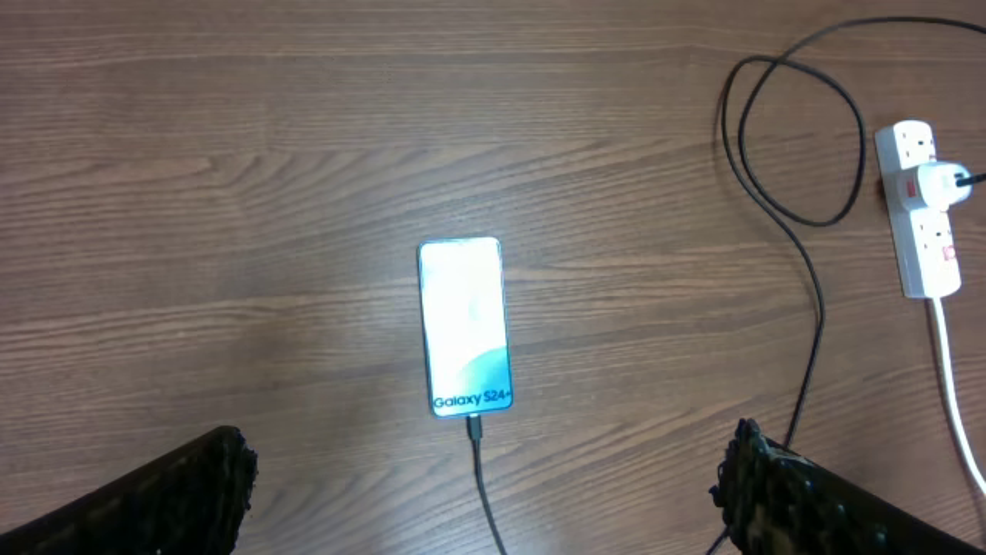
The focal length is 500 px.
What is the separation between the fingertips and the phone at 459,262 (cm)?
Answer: ~36.5 cm
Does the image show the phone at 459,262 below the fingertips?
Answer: no
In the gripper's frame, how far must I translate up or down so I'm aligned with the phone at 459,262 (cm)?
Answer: down by 11.6 cm
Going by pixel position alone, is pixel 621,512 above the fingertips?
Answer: no
